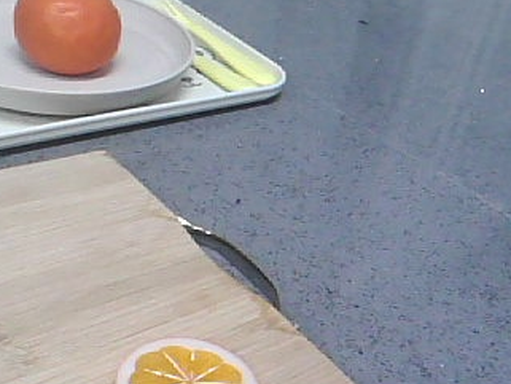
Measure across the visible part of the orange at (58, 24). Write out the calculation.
Actual size ~ 6.9 cm
Edges: (15, 24), (120, 24)
Size in pixels = 120 - 15 = 105 px
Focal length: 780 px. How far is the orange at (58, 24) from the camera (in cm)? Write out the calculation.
Depth = focal length * actual size / size in pixels = 780 * 6.9 / 105 = 51.3 cm
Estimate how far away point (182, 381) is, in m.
0.318
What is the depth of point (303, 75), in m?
0.642
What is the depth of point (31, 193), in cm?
41.5
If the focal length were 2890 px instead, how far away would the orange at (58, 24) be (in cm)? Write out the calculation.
Depth = focal length * actual size / size in pixels = 2890 * 6.9 / 105 = 189.9 cm
